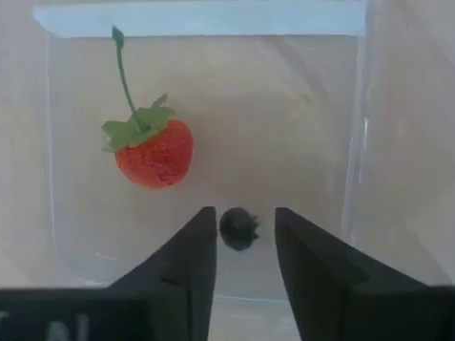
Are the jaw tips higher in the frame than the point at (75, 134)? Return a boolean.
False.
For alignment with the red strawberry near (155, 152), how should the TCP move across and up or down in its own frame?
It's 3.4 centimeters to the left and 2.3 centimeters up in the gripper's frame.
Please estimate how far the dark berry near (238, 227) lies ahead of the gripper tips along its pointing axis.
That'd be 1.1 centimeters.
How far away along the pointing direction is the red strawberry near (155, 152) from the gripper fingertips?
Approx. 0.9 centimeters.
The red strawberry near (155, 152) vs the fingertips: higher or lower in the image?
The red strawberry near (155, 152) is higher in the image.
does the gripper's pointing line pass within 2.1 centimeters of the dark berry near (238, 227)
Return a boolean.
True
